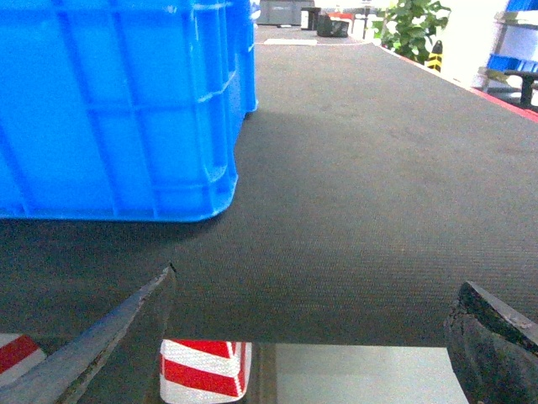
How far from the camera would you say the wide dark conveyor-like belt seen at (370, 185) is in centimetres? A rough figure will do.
31 cm
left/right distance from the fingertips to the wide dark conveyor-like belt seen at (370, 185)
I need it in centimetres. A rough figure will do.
7 cm to the right
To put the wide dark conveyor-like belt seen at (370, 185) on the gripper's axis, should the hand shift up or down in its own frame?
down
